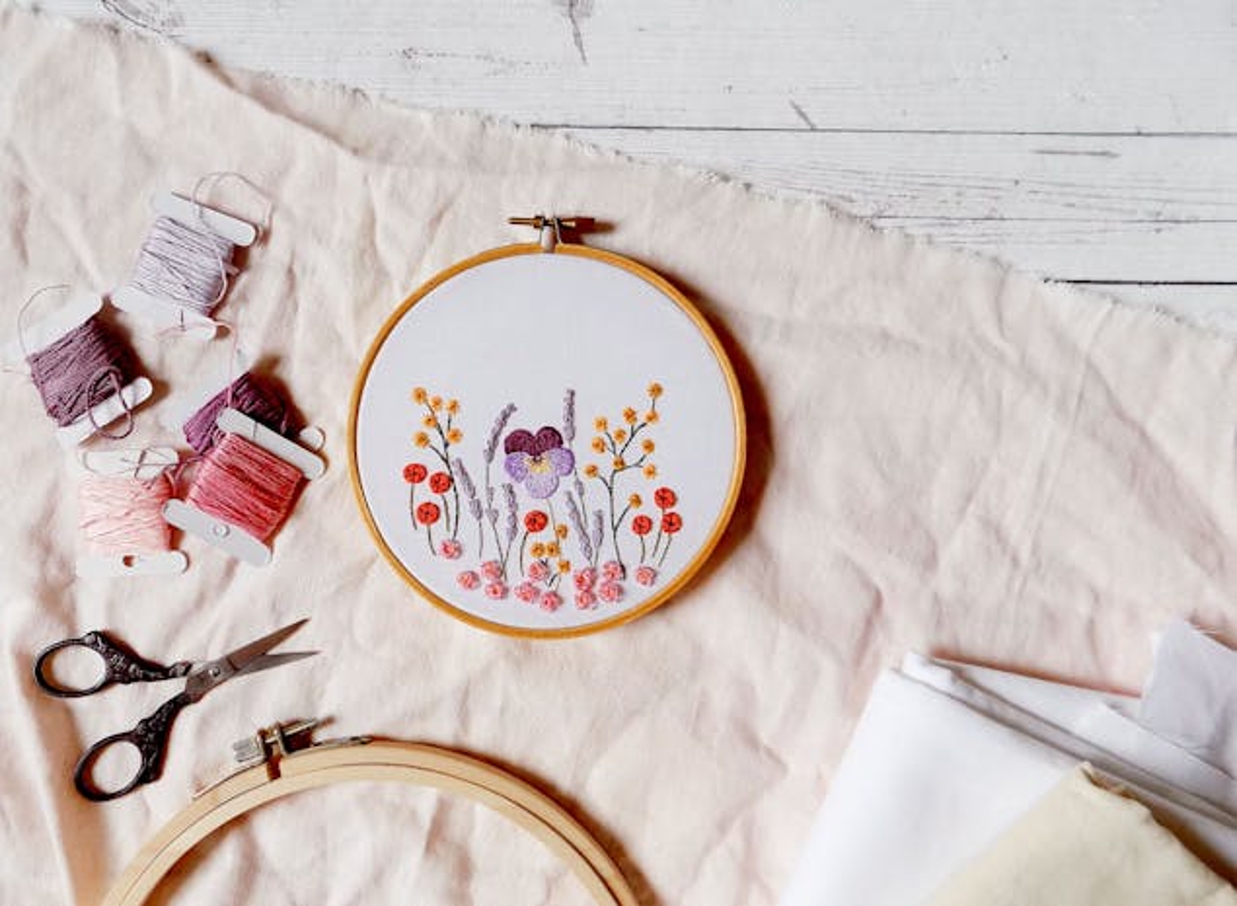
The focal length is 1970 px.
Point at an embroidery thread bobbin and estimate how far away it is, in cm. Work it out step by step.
Position in the image: (232, 530)
Endpoints: (209, 542), (279, 435)
Size in the image = √((279 − 209)² + (542 − 435)²) = 128 px
Physical size ≈ 4.2 cm
Depth = focal length × physical size / size in the image = 1970 × 4.2 / 128 = 64.6 cm
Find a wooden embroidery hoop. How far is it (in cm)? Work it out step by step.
Position in the image: (626, 265)
Endpoints: (552, 636), (556, 219)
Size in the image = √((556 − 552)² + (636 − 219)²) = 417 px
Physical size ≈ 13.5 cm
Depth = focal length × physical size / size in the image = 1970 × 13.5 / 417 = 63.8 cm
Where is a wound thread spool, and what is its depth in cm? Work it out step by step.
Position in the image: (82, 373)
Endpoints: (43, 404), (121, 341)
Size in the image = √((121 − 43)² + (404 − 341)²) = 100 px
Physical size ≈ 3.2 cm
Depth = focal length × physical size / size in the image = 1970 × 3.2 / 100 = 63.0 cm
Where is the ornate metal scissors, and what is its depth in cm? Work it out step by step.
Position in the image: (168, 710)
Endpoints: (73, 772), (306, 620)
Size in the image = √((306 − 73)² + (772 − 620)²) = 278 px
Physical size ≈ 9.1 cm
Depth = focal length × physical size / size in the image = 1970 × 9.1 / 278 = 64.5 cm
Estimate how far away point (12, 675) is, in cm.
64.7
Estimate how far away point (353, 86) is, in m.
0.651
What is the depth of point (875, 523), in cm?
64.2
